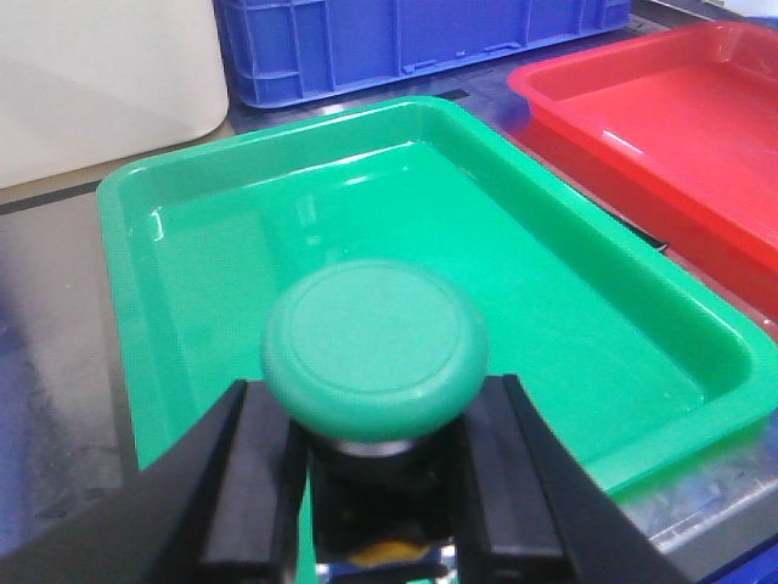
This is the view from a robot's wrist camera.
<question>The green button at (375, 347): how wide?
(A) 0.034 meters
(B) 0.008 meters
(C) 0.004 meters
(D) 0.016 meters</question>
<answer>(A) 0.034 meters</answer>
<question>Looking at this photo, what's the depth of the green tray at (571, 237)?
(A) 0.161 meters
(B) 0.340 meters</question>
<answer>(B) 0.340 meters</answer>
